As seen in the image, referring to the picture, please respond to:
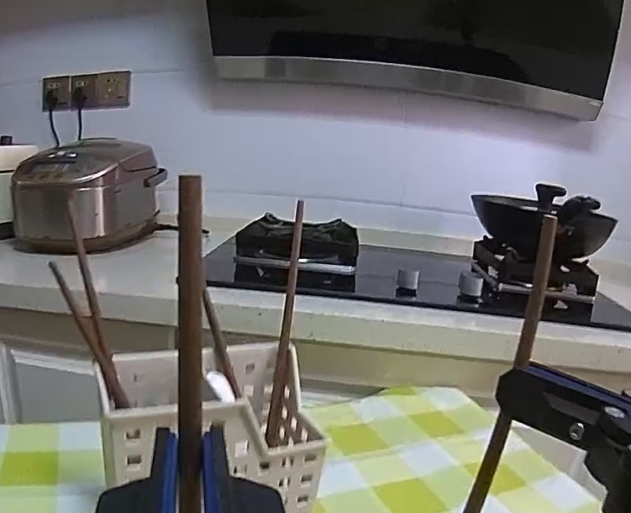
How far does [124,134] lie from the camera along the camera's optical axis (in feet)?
4.05

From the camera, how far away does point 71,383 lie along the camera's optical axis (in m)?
0.74

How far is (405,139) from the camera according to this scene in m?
1.21

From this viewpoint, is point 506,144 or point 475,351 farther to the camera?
point 506,144

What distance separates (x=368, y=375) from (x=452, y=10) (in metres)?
0.76

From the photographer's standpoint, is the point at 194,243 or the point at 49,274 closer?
the point at 194,243

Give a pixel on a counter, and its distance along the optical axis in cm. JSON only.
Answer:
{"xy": [269, 310], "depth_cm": 66.9}

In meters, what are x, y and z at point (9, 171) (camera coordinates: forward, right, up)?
(0.995, -0.661, 0.206)

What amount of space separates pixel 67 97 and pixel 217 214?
0.52 m

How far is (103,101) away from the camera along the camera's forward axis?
1.22 metres

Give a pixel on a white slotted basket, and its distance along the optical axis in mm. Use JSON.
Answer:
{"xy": [139, 437], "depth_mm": 269}

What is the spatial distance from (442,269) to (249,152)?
21.27 inches

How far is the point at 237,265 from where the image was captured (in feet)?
2.84

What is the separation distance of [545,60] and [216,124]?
79.5 cm

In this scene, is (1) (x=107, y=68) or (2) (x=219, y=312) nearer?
(2) (x=219, y=312)

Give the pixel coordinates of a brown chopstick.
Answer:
(191, 286)

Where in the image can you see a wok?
[542, 214]

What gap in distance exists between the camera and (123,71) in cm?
120.5

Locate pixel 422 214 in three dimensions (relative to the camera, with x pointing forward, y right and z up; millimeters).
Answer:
(1242, 261, 103)

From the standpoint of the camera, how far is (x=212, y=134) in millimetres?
1227

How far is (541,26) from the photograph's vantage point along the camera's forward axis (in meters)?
0.97
